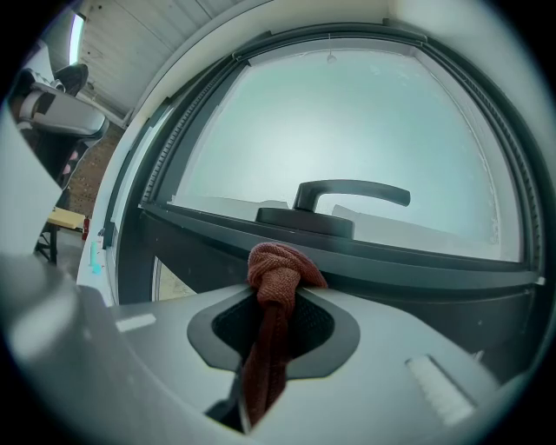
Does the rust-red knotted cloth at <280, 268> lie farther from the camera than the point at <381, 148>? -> No
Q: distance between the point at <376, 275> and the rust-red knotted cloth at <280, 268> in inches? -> Roughly 2.6 inches
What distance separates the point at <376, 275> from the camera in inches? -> Roughly 2.8 inches
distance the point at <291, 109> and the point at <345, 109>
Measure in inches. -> Roughly 4.5 inches
